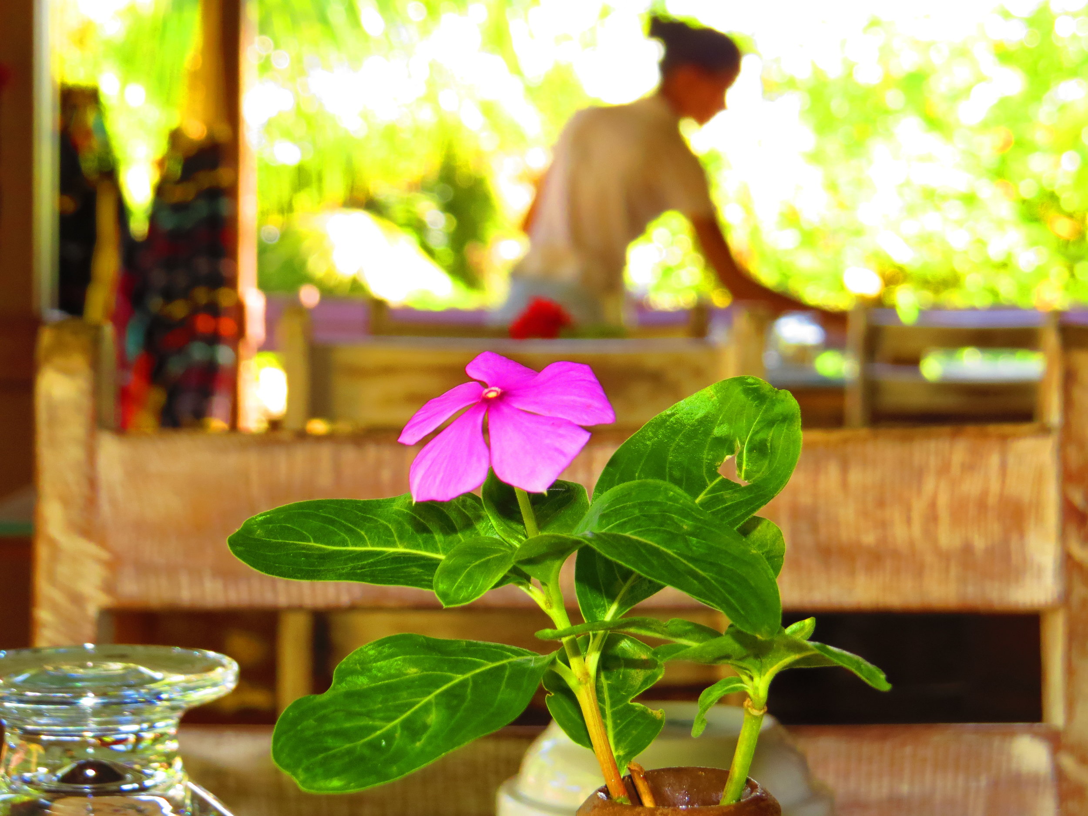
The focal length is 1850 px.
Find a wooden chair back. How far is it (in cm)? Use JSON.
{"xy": [442, 364], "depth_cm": 168.1}
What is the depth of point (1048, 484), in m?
1.103
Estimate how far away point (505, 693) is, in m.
0.746
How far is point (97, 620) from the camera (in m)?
1.128
